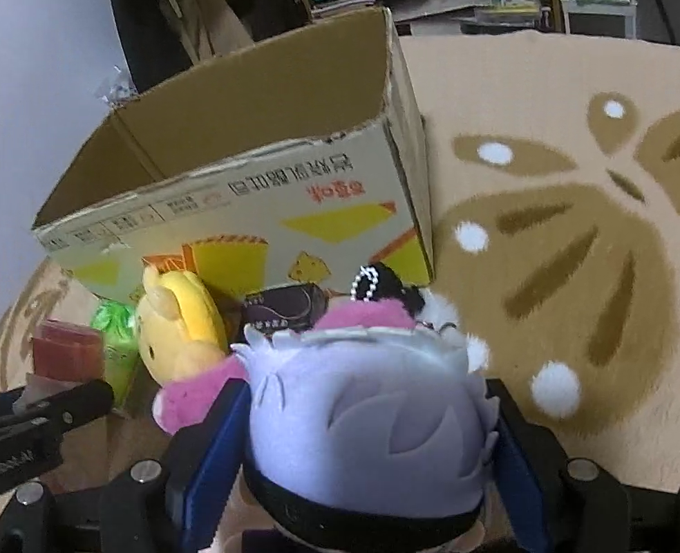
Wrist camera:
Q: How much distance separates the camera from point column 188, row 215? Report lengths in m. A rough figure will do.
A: It's roughly 0.20 m from the lens.
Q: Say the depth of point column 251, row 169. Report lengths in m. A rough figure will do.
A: Close to 0.18 m.
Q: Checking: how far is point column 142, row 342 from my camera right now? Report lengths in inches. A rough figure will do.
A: Somewhere near 8 in.
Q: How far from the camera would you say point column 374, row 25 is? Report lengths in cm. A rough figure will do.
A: Close to 24 cm.
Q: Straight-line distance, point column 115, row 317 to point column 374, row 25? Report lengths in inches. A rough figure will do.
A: Best guess: 10 in.
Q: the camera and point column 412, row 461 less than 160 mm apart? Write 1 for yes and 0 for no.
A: 1
